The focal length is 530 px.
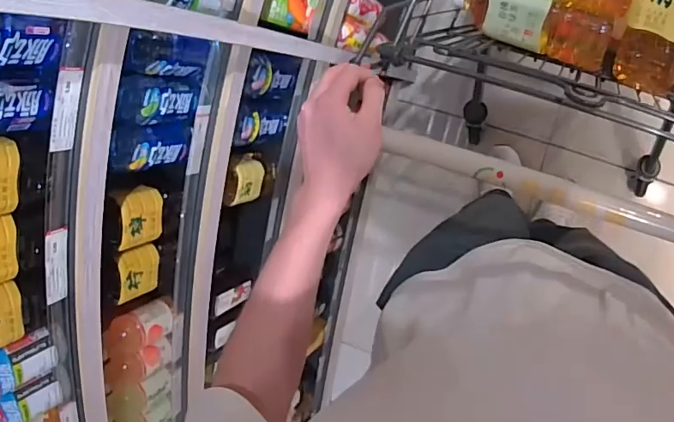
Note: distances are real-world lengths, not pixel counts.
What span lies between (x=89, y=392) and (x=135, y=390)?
0.565 feet

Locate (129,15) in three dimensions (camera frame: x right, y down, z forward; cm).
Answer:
(-22.5, -19.6, 49.4)

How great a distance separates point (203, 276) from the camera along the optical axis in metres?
0.88

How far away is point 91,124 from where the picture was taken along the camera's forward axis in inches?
21.85

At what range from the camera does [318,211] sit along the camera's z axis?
512mm

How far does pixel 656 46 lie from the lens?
1.762 ft

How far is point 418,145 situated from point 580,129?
958 millimetres

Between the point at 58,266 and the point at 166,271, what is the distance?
24.8 cm

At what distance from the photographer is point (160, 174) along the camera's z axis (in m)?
0.83

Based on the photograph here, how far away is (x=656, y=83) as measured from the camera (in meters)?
0.56

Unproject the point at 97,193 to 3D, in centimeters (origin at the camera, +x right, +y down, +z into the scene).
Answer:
(-29.1, -2.2, 58.9)

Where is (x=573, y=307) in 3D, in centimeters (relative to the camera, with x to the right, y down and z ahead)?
(22.1, 9.3, 46.0)

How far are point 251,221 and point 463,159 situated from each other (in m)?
0.71

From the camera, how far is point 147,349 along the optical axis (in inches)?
32.70

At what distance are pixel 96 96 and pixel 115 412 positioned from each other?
530mm

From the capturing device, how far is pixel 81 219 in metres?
0.58

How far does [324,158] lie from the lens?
1.715 feet
